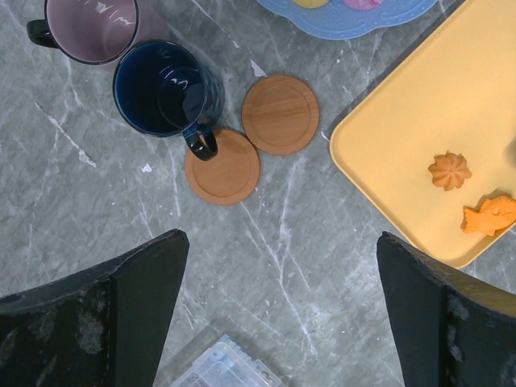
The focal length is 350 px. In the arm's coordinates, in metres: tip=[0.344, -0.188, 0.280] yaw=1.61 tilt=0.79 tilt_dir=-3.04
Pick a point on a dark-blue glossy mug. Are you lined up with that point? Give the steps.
Dark-blue glossy mug: at (168, 90)
Spot straight below the gripper: (303, 189)
Gap right in the image: about -0.157 m
Gap up in the image: about 0.112 m
Image right, in the arm's axes = (cos(yaw), sin(yaw)) = (cos(1.61), sin(1.61)) = (-0.039, 0.999)
Image up, in the arm's axes = (-sin(yaw), cos(yaw)) = (-0.999, -0.039)
Move = gap right * image right + gap up * image up = -0.157 * (-0.039, 0.999) + 0.112 * (-0.999, -0.039) = (-0.106, -0.161) m
Target = tip + move = (0.344, -0.188) + (-0.106, -0.161) = (0.238, -0.349) m
Length of the move = sqrt((-0.106)^2 + (-0.161)^2) = 0.193 m
Lined up (within 0.02 m)? 0.193 >= 0.02, so no
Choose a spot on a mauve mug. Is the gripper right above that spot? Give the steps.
Mauve mug: at (92, 28)
Spot straight below the gripper: (303, 189)
Gap right in the image: about -0.225 m
Gap up in the image: about 0.172 m
Image right, in the arm's axes = (cos(yaw), sin(yaw)) = (cos(1.61), sin(1.61)) = (-0.039, 0.999)
Image up, in the arm's axes = (-sin(yaw), cos(yaw)) = (-0.999, -0.039)
Move = gap right * image right + gap up * image up = -0.225 * (-0.039, 0.999) + 0.172 * (-0.999, -0.039) = (-0.163, -0.231) m
Target = tip + move = (0.344, -0.188) + (-0.163, -0.231) = (0.181, -0.419) m
Length of the move = sqrt((-0.163)^2 + (-0.231)^2) = 0.283 m
Lined up (within 0.02 m)? 0.283 >= 0.02, so no
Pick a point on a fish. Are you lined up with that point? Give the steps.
Fish: at (495, 217)
Spot straight below the gripper: (303, 189)
Gap right in the image: about 0.217 m
Gap up in the image: about -0.028 m
Image right, in the arm's axes = (cos(yaw), sin(yaw)) = (cos(1.61), sin(1.61)) = (-0.039, 0.999)
Image up, in the arm's axes = (-sin(yaw), cos(yaw)) = (-0.999, -0.039)
Move = gap right * image right + gap up * image up = 0.217 * (-0.039, 0.999) + (-0.028) * (-0.999, -0.039) = (0.020, 0.218) m
Target = tip + move = (0.344, -0.188) + (0.020, 0.218) = (0.364, 0.030) m
Length of the move = sqrt(0.020^2 + 0.218^2) = 0.219 m
Lined up (within 0.02 m)? 0.219 >= 0.02, so no
